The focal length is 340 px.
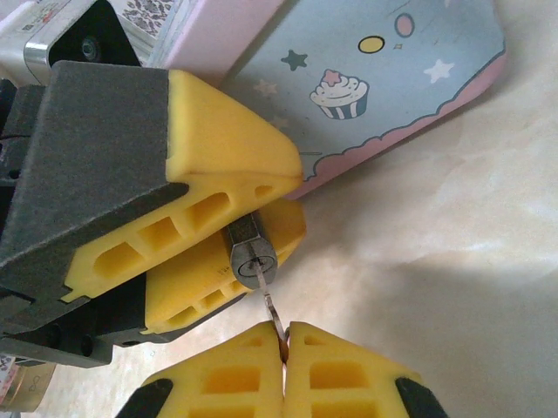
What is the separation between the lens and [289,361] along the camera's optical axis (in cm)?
7.0

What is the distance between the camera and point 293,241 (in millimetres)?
115

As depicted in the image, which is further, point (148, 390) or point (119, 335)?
point (119, 335)

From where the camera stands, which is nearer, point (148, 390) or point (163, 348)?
point (148, 390)

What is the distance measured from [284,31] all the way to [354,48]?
0.74 inches

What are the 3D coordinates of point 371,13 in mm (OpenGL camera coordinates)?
(23, 49, -83)

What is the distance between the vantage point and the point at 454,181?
0.106m

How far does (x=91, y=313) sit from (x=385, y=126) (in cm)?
11.2

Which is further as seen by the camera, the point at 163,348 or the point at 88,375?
the point at 88,375

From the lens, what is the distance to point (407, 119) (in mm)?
109

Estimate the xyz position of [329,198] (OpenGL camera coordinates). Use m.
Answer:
(0.022, 0.006, -0.149)

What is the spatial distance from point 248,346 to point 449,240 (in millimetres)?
65

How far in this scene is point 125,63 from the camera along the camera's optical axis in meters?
0.150

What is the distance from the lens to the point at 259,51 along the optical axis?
0.299 feet

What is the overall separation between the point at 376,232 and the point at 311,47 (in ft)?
0.215

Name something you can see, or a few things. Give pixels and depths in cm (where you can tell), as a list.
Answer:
- padlock (251, 252): 9.5 cm
- key (272, 306)

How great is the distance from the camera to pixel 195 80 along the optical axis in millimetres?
86

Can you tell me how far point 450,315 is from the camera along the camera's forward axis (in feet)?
0.303
